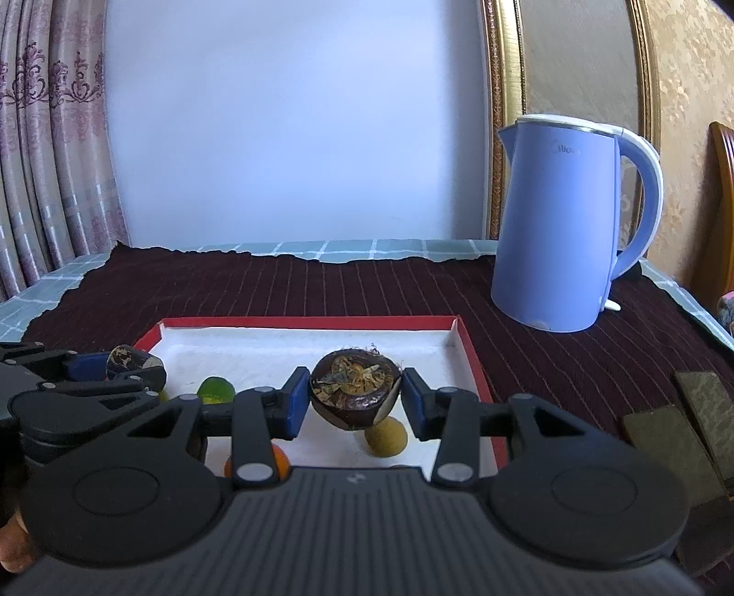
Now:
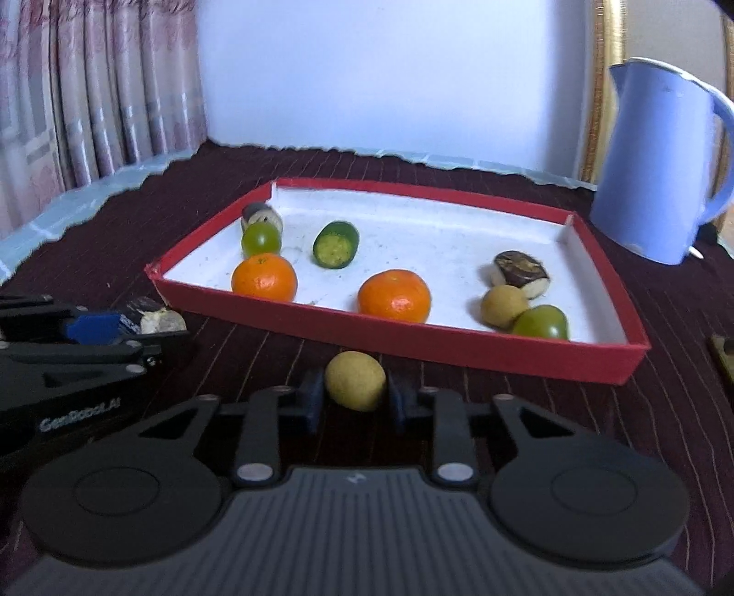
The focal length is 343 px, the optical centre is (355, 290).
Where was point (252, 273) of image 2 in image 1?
hidden
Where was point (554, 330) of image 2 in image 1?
hidden
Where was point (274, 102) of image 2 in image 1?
[182, 191]
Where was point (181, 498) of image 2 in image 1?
on the gripper
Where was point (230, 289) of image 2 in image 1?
hidden
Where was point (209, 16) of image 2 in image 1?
[117, 102]
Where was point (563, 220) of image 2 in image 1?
[448, 326]
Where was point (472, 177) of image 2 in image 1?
[366, 271]
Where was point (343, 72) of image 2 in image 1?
[244, 156]
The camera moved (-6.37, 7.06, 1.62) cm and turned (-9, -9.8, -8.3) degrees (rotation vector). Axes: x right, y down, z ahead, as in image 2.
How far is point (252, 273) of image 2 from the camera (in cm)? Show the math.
Match in image 1: hidden, so can't triangulate
Depth: about 20.7 cm
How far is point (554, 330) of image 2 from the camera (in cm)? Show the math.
Match in image 1: hidden, so can't triangulate
Depth: about 16.1 cm
